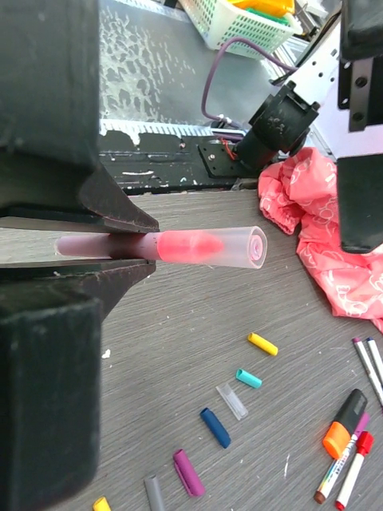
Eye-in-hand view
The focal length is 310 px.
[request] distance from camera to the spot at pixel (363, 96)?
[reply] Depth: 191 mm.
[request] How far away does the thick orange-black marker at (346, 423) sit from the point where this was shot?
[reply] Approximately 395 mm.
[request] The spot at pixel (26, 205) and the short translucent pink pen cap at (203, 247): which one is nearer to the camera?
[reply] The spot at pixel (26, 205), I think.
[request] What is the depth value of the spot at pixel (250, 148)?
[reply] That's 527 mm.
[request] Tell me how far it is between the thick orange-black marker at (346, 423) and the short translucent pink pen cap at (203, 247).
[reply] I get 415 mm.
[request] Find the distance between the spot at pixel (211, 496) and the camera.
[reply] The depth is 304 mm.
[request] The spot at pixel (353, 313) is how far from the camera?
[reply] 487 mm, roughly.
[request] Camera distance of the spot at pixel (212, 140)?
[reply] 559 mm, roughly.
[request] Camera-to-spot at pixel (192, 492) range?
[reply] 292 mm from the camera.
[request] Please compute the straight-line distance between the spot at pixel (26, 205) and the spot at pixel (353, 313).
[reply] Roughly 525 mm in a straight line.
